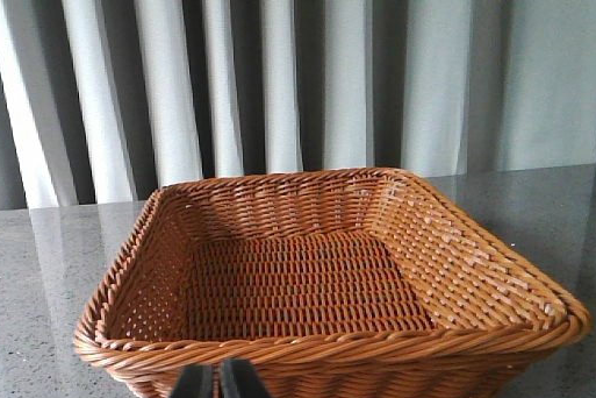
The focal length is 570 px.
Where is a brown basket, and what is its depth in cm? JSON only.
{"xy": [381, 314], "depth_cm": 38.9}
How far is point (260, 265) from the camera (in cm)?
49.1
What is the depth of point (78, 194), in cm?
81.1
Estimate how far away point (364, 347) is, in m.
0.250
